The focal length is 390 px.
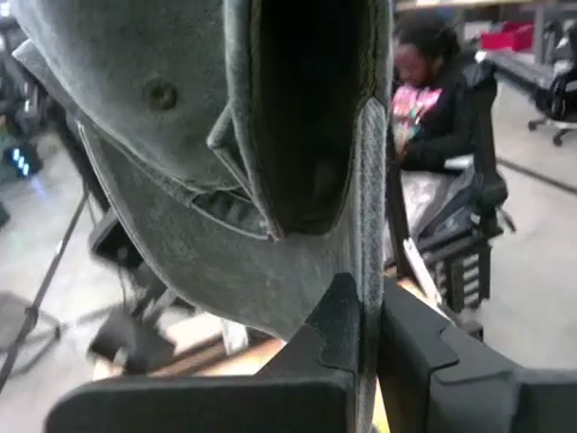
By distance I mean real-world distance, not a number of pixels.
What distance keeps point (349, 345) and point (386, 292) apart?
0.089ft

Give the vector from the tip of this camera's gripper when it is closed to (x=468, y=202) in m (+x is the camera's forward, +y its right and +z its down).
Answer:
(0.835, 0.433, -0.055)

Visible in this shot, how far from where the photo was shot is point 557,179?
258.2cm

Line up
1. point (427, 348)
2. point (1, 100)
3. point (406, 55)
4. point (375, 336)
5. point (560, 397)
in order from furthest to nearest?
point (1, 100)
point (406, 55)
point (375, 336)
point (427, 348)
point (560, 397)

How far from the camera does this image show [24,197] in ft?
18.616

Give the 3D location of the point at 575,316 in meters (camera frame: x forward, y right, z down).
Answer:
(1.629, 1.292, 0.453)

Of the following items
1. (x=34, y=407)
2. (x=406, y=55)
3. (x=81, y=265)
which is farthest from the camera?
(x=81, y=265)

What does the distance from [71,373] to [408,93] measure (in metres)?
2.375

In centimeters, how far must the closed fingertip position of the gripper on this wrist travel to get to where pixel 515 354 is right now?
183.2

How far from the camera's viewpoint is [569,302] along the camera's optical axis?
170.8 centimetres

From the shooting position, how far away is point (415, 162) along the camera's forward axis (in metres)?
1.665

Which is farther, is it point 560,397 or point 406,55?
point 406,55

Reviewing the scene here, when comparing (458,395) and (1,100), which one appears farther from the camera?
(1,100)

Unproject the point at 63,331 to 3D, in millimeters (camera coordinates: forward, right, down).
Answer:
(2719, -1499, 769)

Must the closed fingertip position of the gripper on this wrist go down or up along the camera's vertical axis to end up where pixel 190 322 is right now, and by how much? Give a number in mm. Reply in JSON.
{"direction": "down", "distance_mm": 243}

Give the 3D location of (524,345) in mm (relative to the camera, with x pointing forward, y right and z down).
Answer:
(1593, 1027, 563)

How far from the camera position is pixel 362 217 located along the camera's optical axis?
0.084 m

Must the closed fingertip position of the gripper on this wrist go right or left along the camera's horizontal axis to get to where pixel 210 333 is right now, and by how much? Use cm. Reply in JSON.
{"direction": "left", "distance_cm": 20.0}

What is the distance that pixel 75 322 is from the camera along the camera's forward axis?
2.765 meters

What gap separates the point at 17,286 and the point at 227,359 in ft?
11.149

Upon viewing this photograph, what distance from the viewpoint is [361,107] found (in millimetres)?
79

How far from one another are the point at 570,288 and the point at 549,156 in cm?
153.6

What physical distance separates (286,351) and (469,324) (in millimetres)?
799

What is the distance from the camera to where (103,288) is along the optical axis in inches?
120.57

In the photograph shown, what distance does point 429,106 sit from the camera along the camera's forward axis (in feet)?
5.297

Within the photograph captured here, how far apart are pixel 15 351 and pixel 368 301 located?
127.92 inches

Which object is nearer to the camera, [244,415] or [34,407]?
[244,415]
